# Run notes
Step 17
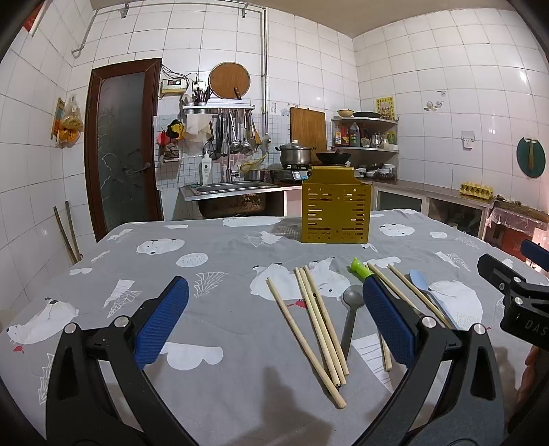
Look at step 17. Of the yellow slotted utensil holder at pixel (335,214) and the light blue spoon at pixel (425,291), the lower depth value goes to the light blue spoon.
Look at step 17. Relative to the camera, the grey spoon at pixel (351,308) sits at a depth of 24 centimetres.
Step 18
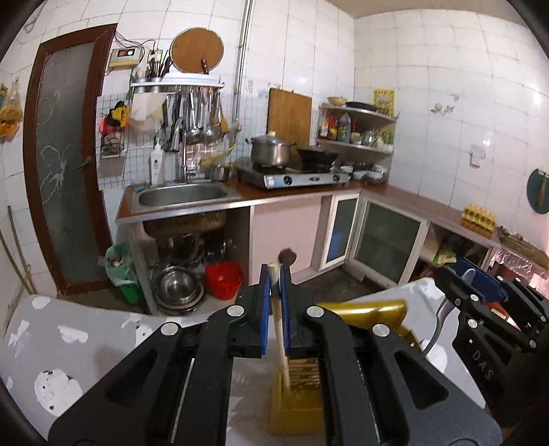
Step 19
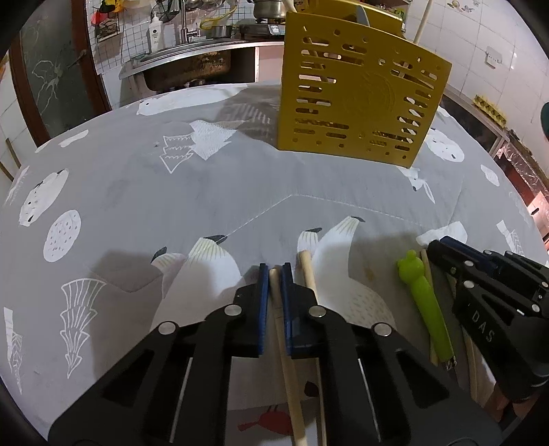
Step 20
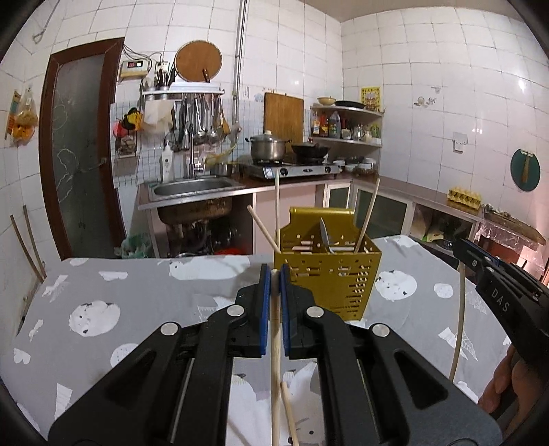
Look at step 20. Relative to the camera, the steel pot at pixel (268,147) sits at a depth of 133 centimetres.
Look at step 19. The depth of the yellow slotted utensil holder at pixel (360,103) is 15 centimetres.
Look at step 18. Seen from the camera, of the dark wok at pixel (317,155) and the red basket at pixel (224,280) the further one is the dark wok.
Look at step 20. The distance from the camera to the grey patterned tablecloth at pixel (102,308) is 26 centimetres.
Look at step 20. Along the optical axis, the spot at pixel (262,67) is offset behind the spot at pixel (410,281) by 109 centimetres.
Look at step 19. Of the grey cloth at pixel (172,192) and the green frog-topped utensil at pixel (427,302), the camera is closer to the green frog-topped utensil.
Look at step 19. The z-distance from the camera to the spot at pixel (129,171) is 17 centimetres.
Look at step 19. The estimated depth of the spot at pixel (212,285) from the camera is 12 centimetres.
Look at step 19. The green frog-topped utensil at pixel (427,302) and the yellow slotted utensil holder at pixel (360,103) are 16 centimetres apart.
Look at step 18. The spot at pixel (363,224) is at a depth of 152 centimetres.
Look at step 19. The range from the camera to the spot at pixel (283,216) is 15 centimetres.
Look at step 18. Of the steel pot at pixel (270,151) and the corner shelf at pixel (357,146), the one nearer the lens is the steel pot.
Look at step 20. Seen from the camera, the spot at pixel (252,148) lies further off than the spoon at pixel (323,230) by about 106 centimetres.
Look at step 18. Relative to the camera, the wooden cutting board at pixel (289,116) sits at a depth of 156 centimetres.
